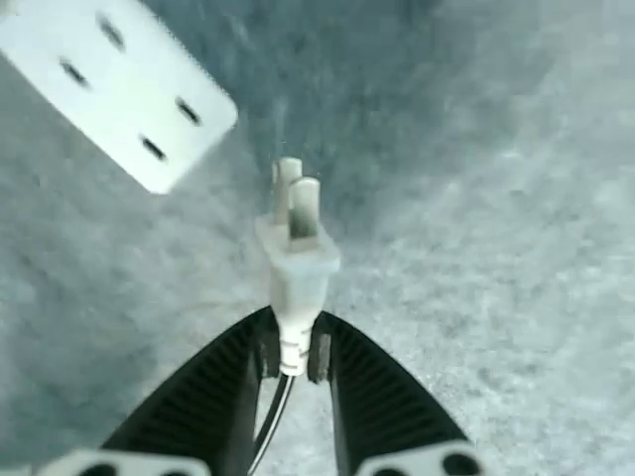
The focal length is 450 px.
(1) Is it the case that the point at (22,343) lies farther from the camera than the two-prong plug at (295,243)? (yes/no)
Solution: yes
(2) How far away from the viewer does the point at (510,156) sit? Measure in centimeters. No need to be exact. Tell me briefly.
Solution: It's 13 cm away.
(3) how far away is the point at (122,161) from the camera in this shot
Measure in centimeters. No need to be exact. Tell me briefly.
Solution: Around 11 cm.
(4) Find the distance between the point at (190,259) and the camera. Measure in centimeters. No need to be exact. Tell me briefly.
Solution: About 14 cm.
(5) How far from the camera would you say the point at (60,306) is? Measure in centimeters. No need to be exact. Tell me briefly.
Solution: I'd say 14 cm.
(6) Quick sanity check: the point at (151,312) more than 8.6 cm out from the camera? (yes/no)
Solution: yes
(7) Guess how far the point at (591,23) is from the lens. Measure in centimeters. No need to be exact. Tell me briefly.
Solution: Its depth is about 12 cm.
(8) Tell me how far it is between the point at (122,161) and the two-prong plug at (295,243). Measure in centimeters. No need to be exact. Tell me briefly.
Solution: Somewhere around 5 cm.
